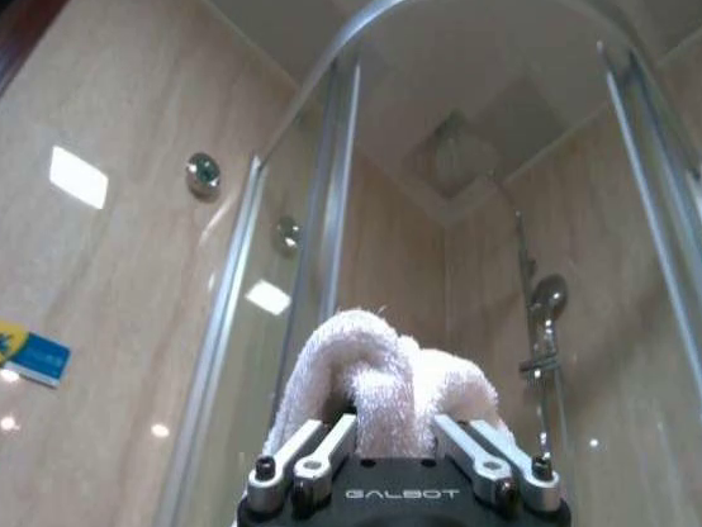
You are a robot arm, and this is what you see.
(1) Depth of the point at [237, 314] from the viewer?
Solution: 101.8 centimetres
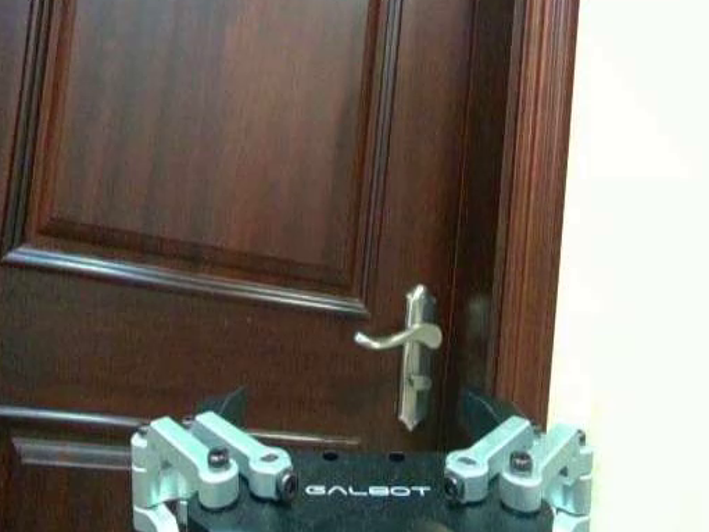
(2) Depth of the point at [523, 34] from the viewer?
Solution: 54.9 centimetres
